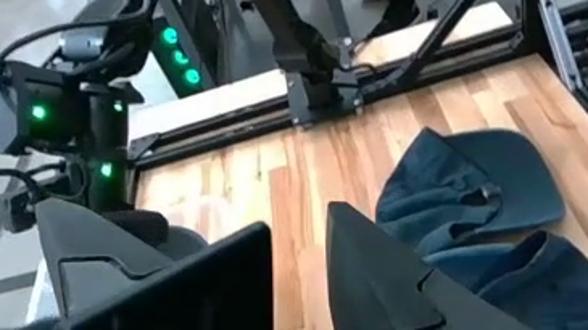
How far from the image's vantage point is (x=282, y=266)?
0.244 feet

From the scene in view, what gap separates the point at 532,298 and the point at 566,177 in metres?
0.215

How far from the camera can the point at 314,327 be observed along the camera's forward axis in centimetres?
5.9

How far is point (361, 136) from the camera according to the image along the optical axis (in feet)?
2.917

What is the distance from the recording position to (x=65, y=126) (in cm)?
46.0

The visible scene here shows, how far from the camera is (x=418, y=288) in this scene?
7.1 centimetres

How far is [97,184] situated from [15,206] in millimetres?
72

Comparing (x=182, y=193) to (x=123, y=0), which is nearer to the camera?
(x=123, y=0)

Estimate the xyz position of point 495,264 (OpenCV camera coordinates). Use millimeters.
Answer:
(222, 110, 582)

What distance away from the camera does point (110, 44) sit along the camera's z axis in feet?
1.628

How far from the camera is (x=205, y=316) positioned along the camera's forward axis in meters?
0.064

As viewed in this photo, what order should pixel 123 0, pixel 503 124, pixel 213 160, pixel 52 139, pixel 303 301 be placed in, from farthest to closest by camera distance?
pixel 213 160 → pixel 503 124 → pixel 123 0 → pixel 52 139 → pixel 303 301

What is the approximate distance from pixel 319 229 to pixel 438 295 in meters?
0.026

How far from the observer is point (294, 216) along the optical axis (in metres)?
0.808

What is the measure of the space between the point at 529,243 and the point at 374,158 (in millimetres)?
314

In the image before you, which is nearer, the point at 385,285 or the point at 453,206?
the point at 385,285

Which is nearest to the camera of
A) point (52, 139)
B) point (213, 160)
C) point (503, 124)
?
point (52, 139)

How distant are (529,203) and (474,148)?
10.4 cm

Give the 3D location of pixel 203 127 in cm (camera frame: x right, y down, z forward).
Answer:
(-17.5, -7.3, 101.4)

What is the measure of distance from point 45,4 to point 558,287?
458.2 cm

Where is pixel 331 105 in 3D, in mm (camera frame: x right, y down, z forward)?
(66, -107, 930)

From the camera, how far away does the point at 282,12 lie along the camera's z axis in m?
0.749

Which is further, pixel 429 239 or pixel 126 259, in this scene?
pixel 429 239
